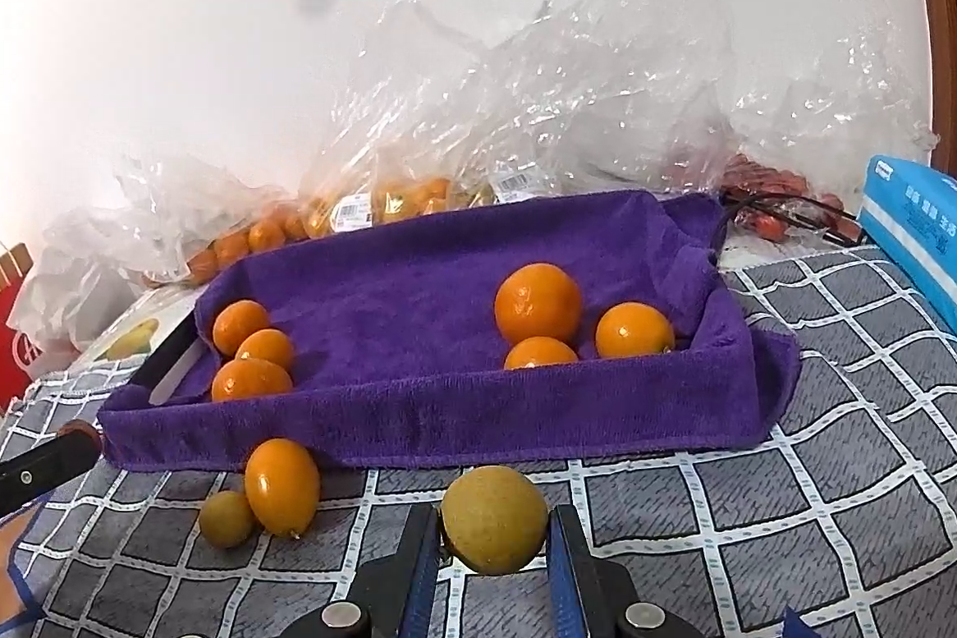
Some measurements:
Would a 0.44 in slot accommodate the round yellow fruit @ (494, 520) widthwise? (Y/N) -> N
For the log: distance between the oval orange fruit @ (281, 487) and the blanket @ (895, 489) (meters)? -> roughly 0.225 m
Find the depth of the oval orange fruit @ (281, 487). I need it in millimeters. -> roughly 177 mm
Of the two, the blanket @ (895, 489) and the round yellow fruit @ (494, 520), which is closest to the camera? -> the round yellow fruit
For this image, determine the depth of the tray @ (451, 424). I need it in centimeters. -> roughly 19.2 cm
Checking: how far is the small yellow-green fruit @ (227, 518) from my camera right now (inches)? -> roughly 7.0 in
